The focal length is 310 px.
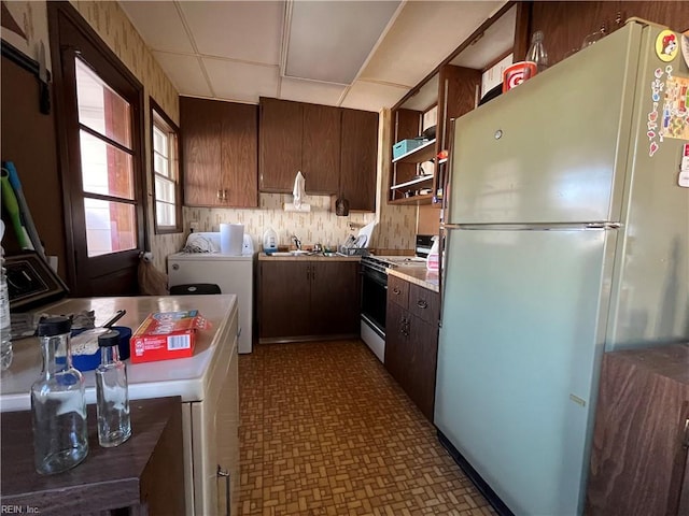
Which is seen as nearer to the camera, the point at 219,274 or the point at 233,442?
the point at 233,442

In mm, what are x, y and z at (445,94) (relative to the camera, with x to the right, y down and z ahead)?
(726, -1184, 2262)

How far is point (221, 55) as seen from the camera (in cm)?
228

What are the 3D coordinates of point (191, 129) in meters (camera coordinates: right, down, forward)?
(-1.48, -1.24, 3.03)

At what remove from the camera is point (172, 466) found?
21.2 inches

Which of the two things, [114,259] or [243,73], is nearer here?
[114,259]

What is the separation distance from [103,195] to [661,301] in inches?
96.7

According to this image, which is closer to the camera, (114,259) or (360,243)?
(114,259)

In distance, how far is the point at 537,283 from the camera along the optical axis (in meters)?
1.10

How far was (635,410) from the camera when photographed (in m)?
0.80

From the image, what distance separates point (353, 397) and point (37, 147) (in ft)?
6.87

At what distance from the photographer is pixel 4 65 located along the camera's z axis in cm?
101

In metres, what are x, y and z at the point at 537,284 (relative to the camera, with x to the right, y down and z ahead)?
(0.68, 0.09, 1.10)

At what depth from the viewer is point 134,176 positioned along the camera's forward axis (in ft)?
6.93

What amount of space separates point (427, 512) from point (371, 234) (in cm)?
238

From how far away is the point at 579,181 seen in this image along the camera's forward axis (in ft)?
3.15

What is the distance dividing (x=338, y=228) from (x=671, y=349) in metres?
2.99

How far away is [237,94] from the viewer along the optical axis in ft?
9.61

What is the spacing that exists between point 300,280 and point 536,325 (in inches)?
87.3

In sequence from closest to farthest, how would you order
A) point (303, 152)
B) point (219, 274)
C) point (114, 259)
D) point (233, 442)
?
point (233, 442) < point (114, 259) < point (219, 274) < point (303, 152)

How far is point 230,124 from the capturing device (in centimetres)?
312

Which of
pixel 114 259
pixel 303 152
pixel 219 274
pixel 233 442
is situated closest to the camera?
pixel 233 442

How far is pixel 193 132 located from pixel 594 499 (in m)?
3.61
